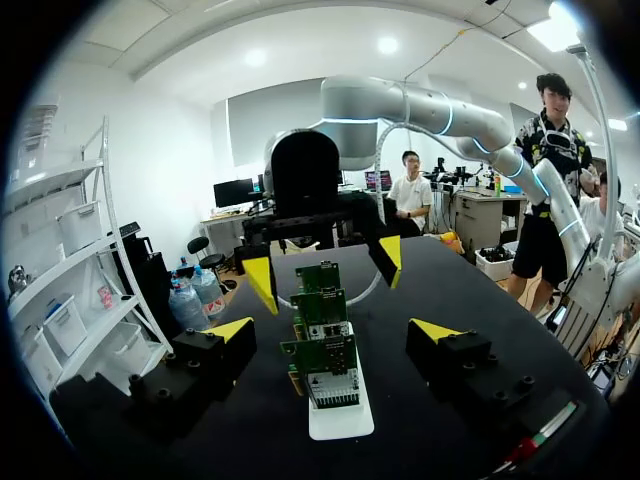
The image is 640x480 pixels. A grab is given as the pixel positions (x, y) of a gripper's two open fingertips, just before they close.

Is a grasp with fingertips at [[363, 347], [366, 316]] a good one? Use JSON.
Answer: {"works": false, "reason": "misses"}

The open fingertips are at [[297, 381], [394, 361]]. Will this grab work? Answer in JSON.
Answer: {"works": false, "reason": "slips"}

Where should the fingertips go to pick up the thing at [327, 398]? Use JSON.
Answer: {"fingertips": [[276, 365], [368, 356]]}

